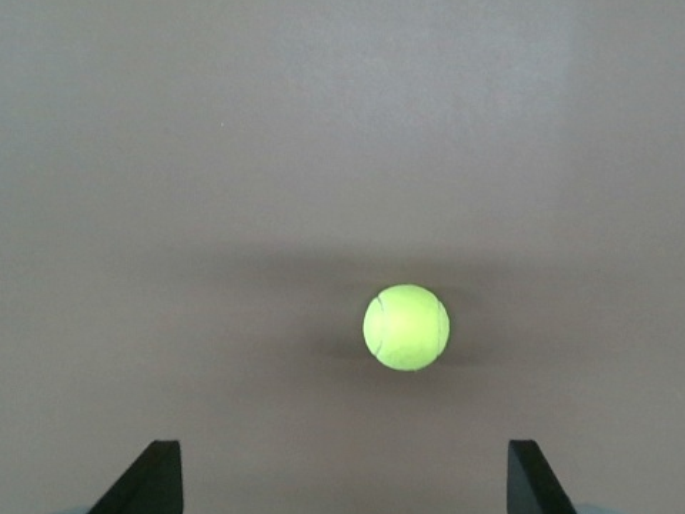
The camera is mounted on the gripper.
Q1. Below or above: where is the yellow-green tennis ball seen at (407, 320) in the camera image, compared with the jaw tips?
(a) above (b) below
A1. a

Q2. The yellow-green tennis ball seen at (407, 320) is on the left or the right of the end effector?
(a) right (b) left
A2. a

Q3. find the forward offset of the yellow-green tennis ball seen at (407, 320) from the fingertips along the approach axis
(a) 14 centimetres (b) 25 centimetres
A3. b

